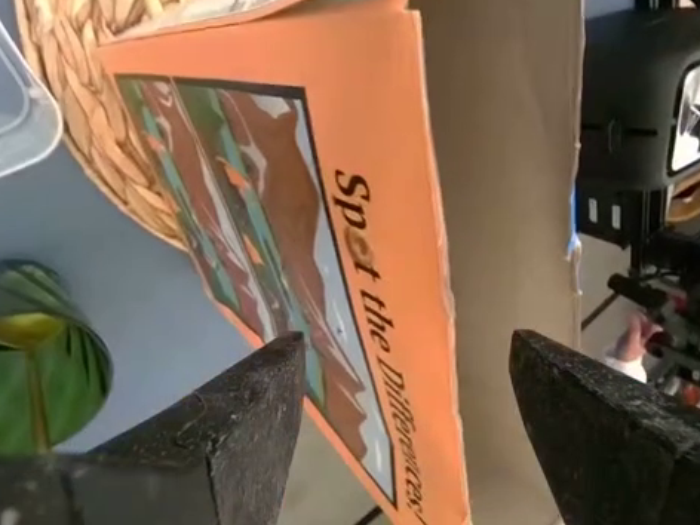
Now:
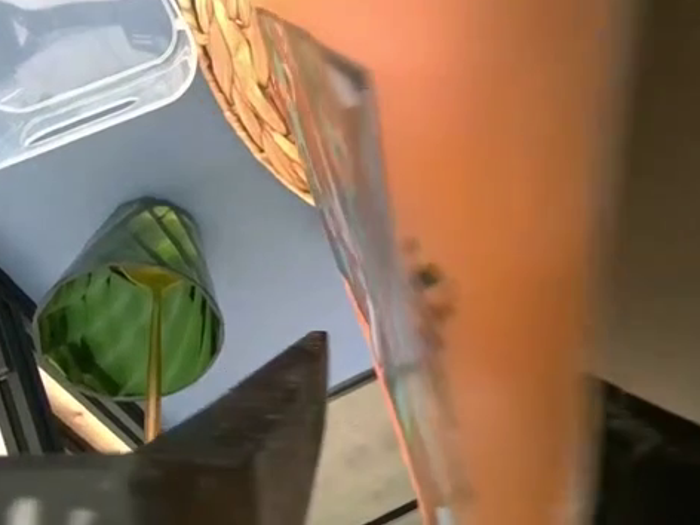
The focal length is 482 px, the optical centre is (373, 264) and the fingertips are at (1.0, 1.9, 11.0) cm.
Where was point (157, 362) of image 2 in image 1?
[42, 415]
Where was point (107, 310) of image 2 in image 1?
out of view
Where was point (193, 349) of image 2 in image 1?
[80, 394]
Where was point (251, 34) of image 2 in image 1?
[105, 99]
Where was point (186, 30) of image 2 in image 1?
[39, 97]
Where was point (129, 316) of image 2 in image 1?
out of view
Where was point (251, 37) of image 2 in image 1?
[105, 101]
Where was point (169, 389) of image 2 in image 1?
[59, 436]
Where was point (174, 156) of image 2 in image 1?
[34, 216]
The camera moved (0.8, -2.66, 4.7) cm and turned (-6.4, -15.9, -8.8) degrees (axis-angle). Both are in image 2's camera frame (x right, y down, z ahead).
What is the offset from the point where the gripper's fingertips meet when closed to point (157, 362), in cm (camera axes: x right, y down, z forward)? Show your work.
In image 1: (42, 415)
Lens distortion: small
With the camera's turn undone = (42, 415) rotated by (6.4, 15.9, 8.8) degrees = (204, 307)
Disparity in y = 307 - 362 = -55 px
Pixels from centre = 307 - 264 = 43 px
Depth = (focal length * move down - pixels from centre * move ahead) / disparity = (482 * (-2.66) - 43 * 4.7) / (-55) = (-1282.12 - 202.1) / (-55) = -1484.22 / (-55) = 27.0 cm
Right of the camera = (x - centre x) * depth / focal length = (157 - 373) * 27.0 / 482 = -12.1 cm
Down from the camera = (y - centre y) * depth / focal length = (362 - 264) * 27.0 / 482 = 5.5 cm
Offset = (right, down, depth) - fingertips = (-12.1, 5.5, 27.0) - (1.0, 1.9, 11.0) = (-13.1, 3.6, 16.0) cm
Between the fingers? no
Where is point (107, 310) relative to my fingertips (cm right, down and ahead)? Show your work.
In image 1: out of view, so can't triangulate
Estimated depth ~ 30.2 cm
Right of the camera = (x - centre x) * depth / focal length = (107 - 373) * 30.2 / 482 = -16.7 cm
Down from the camera = (y - centre y) * depth / focal length = (310 - 264) * 30.2 / 482 = 2.9 cm
Offset = (right, down, depth) - fingertips = (-16.7, 2.9, 30.2) - (1.0, 1.9, 11.0) = (-17.7, 1.0, 19.2) cm
Between the fingers? no
